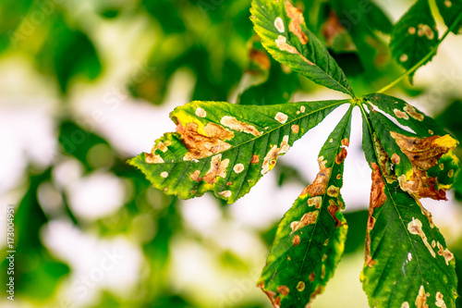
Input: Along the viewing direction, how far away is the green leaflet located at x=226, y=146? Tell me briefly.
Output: 26.1 cm or so.
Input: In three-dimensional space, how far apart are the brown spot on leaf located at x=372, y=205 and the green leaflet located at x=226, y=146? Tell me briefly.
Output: They're about 9.7 cm apart.
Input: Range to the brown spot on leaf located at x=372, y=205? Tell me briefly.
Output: Maybe 26.4 cm.
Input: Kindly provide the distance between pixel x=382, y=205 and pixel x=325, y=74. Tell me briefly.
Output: I get 9.1 cm.
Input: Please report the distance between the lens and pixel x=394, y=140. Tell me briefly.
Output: Looks like 27.2 cm.
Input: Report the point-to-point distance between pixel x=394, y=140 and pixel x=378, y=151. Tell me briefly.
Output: Roughly 1.2 cm in a straight line.
